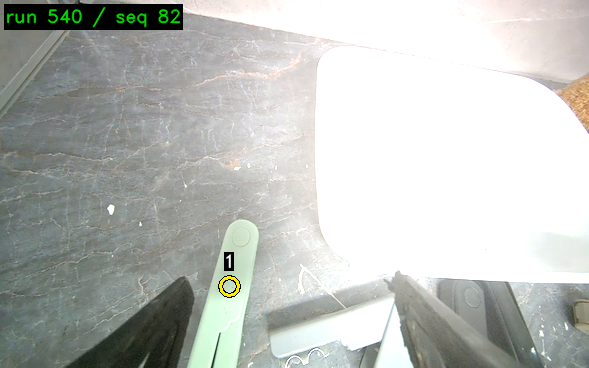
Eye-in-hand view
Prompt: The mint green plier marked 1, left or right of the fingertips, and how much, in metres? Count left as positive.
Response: +0.054

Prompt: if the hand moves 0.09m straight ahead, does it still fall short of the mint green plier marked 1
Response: no

